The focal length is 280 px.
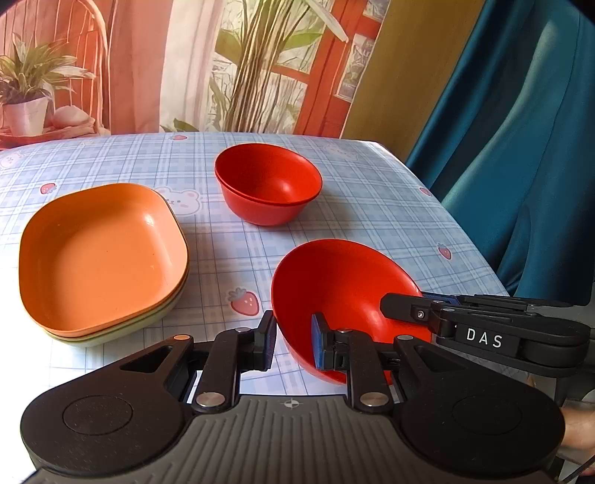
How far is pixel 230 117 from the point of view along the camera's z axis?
0.493 metres

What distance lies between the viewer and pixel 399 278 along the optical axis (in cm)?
20.2

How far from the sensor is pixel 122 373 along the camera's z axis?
0.062 metres

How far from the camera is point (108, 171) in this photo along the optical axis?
11.51 inches

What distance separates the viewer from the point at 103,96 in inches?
14.88

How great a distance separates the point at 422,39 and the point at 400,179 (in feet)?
1.071

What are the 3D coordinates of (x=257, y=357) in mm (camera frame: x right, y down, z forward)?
(-12, 40, 96)

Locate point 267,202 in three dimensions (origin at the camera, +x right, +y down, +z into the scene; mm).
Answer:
(-20, -41, 244)

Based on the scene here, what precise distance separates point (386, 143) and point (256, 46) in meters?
0.386

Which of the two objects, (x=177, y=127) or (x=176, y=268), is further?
(x=177, y=127)

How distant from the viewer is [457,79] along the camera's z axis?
0.471m

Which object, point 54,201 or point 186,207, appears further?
point 186,207

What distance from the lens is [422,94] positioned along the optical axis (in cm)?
52.4

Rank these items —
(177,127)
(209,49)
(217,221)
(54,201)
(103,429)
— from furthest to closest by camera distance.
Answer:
(177,127)
(209,49)
(217,221)
(54,201)
(103,429)

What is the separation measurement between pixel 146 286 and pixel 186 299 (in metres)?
0.034

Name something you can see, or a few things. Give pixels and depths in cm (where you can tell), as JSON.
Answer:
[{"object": "teal curtain", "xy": [520, 149]}, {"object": "red bowl", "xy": [342, 293], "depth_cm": 21.4}]

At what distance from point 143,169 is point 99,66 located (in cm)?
27.5

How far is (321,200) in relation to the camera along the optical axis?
1.143 feet
